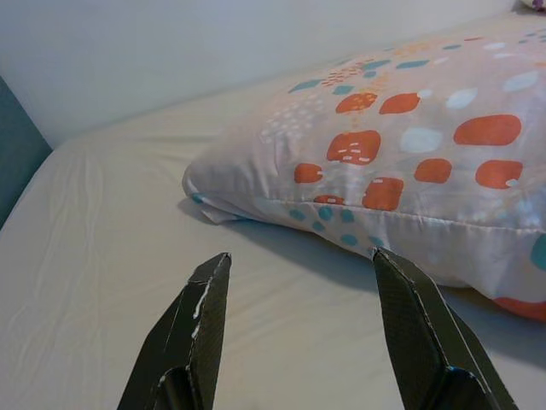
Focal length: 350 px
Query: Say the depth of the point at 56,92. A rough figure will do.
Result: ~76 centimetres.
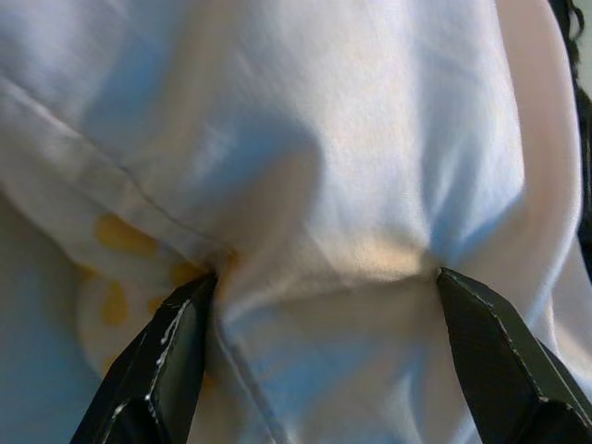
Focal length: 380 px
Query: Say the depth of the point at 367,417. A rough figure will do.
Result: ~10 centimetres.
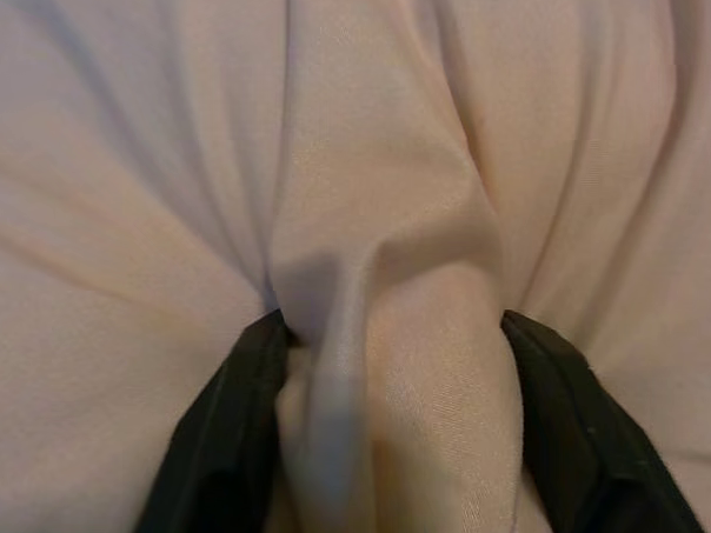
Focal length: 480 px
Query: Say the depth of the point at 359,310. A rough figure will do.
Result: ~8 centimetres.
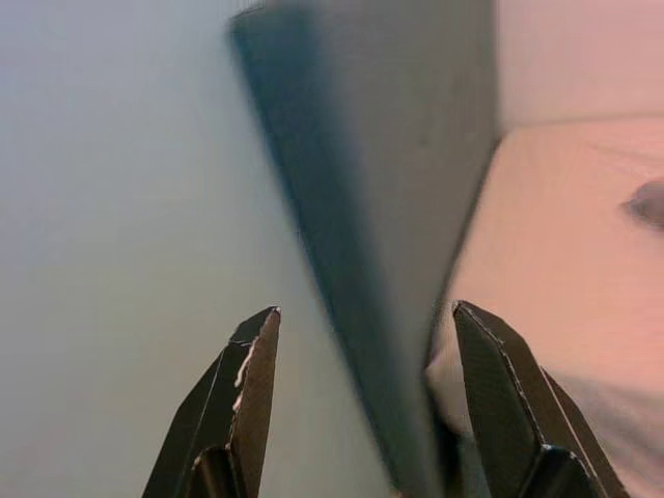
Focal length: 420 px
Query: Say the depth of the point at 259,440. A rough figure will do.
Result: ~9 centimetres.
